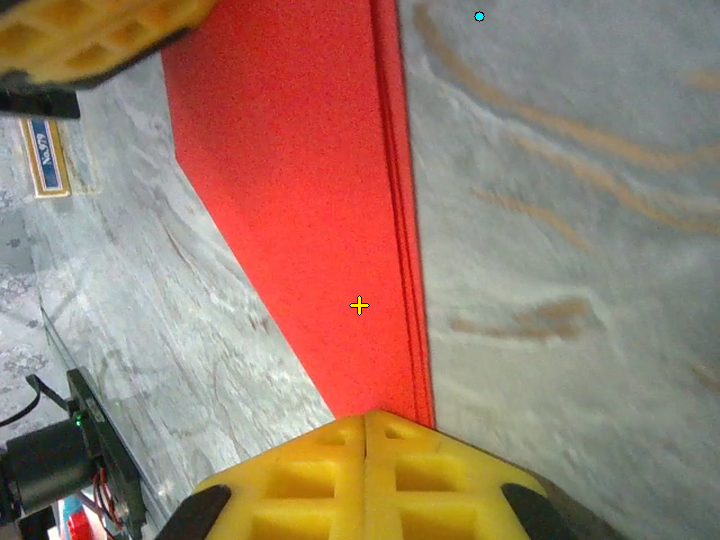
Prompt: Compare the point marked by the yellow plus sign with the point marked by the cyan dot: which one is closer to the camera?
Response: The point marked by the cyan dot is closest.

